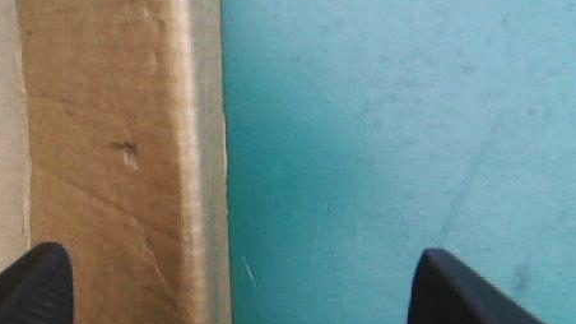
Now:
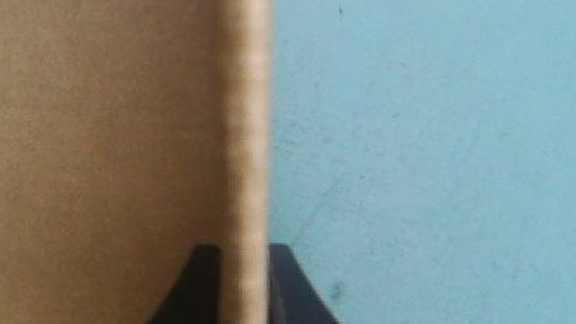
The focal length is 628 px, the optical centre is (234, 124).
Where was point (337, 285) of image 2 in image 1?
[519, 271]
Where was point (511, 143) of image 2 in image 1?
out of view
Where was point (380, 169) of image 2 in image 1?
[558, 93]
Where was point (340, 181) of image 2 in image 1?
[500, 125]
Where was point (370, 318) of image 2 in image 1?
[574, 305]
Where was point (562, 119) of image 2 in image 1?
out of view
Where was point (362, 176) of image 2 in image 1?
[532, 110]
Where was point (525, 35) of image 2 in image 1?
out of view
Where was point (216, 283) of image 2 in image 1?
on the gripper
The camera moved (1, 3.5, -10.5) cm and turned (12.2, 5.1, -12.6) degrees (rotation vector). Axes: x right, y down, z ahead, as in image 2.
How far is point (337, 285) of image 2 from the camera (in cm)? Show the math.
Same point in image 1: (519, 271)
Lens distortion: small
With the camera's turn undone = (519, 271) rotated by (-12.2, -5.1, 12.6) degrees = (420, 471)
Parallax in y = 471 - 285 = 186 px
Pixels from centre = 471 - 124 = 347 px
Depth = (focal length * move down - pixels from centre * move ahead) / parallax = (628 * 3.5 - 347 * (-10.5)) / 186 = (2198 - (-3643.5)) / 186 = 5841.5 / 186 = 31.4 cm
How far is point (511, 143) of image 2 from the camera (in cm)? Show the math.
Same point in image 1: out of view, so can't triangulate
Depth ≈ 33.3 cm
